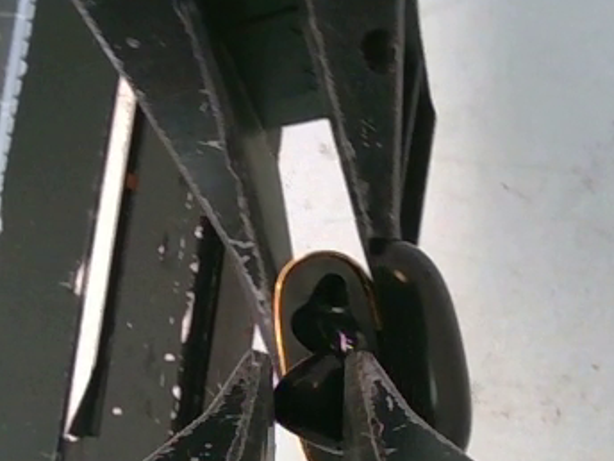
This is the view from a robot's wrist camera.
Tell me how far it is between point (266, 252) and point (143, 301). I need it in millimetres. 226 millimetres
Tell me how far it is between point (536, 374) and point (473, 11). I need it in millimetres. 175 millimetres
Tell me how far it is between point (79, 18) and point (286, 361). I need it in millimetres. 320 millimetres
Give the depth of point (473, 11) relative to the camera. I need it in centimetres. 37.7 centimetres
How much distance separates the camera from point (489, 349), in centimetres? 34.7 centimetres
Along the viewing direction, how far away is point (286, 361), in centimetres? 16.8 centimetres
